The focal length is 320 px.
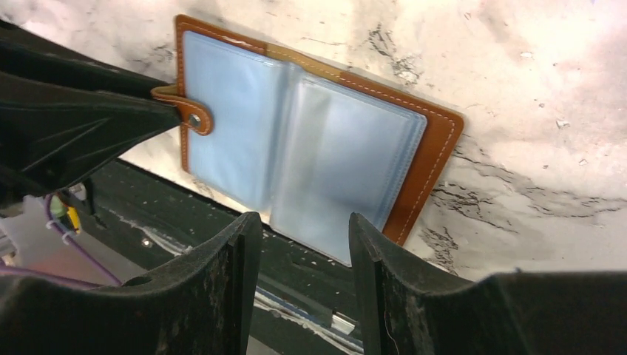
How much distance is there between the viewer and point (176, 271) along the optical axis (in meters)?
0.081

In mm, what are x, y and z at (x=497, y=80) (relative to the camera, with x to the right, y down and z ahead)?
(69, -38, 121)

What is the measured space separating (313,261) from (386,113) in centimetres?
11.3

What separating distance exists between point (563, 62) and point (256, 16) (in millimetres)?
132

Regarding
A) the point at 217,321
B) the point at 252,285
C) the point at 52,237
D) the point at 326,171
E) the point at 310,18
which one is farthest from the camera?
the point at 52,237

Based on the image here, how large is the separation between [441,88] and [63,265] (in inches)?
22.86

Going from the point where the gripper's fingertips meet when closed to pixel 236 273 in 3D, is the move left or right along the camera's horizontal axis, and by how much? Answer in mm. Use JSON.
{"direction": "left", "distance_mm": 20}

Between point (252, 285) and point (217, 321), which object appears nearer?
point (217, 321)

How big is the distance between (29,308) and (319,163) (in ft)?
0.468

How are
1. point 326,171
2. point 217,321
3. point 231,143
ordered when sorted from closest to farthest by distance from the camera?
1. point 217,321
2. point 326,171
3. point 231,143

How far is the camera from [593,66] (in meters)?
0.106

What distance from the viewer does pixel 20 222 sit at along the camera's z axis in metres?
0.511

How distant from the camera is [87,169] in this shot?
0.180m

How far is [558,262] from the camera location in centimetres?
13.6

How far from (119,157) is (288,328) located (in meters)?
0.208

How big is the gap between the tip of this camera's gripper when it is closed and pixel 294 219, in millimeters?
49

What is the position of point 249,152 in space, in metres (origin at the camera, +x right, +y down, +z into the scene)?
(-0.038, -0.016, 0.187)

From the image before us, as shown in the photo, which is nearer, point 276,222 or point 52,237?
point 276,222

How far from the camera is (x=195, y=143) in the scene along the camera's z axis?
8.15 inches

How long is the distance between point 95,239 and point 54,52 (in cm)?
29.1

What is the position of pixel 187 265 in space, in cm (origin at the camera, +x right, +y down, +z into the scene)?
(-3.4, 2.3, 8.5)

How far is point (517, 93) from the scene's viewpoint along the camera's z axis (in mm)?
119

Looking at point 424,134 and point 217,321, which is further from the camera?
point 424,134

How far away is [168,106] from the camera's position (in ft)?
0.604

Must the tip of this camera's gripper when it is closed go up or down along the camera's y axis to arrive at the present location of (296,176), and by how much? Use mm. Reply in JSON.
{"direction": "up", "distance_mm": 21}

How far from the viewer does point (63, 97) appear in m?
0.147

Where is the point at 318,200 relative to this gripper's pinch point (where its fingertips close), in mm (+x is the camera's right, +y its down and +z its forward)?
(7, -7, 32)
